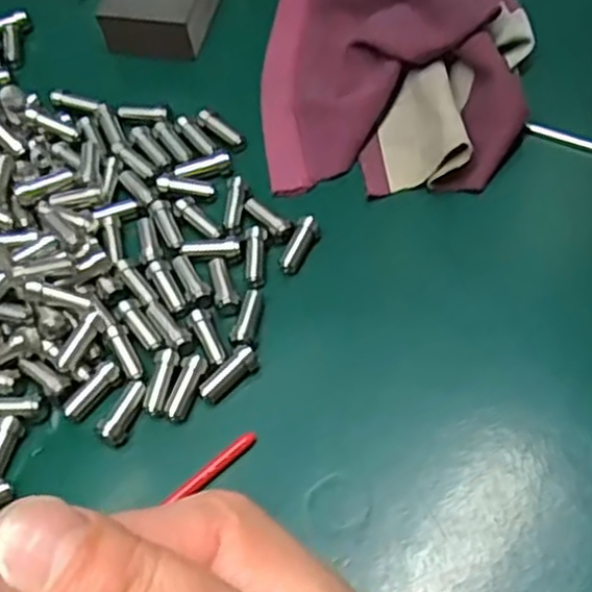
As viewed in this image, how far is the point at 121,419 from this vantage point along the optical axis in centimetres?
31.0

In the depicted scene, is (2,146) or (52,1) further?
(52,1)

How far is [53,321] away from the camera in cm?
32.9

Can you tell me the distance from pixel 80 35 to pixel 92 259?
0.180 metres

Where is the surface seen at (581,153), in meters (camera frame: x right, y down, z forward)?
(0.139, -0.069, 0.370)

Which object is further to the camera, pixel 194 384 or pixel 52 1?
pixel 52 1

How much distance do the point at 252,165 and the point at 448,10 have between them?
0.122m

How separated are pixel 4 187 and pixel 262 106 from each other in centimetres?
13.1

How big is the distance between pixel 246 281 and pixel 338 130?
0.096 metres

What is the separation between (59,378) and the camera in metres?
0.324

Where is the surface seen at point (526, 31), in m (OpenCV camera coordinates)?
(0.117, -0.133, 0.389)

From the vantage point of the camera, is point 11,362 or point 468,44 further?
point 468,44

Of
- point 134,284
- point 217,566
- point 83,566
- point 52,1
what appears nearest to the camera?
point 83,566

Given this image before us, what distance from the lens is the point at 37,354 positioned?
33.1 centimetres

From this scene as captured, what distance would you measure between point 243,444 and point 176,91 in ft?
0.699

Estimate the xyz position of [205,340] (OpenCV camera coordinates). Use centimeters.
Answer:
(-3.8, 1.9, 32.8)

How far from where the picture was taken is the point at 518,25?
0.388 metres

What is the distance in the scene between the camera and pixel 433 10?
386mm

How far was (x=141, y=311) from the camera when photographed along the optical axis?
13.34 inches

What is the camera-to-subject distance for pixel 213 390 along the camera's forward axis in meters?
0.314

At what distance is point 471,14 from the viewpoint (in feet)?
1.230

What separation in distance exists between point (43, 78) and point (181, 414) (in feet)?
0.764

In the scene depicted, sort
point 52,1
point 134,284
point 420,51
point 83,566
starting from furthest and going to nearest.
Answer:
point 52,1 > point 420,51 > point 134,284 > point 83,566
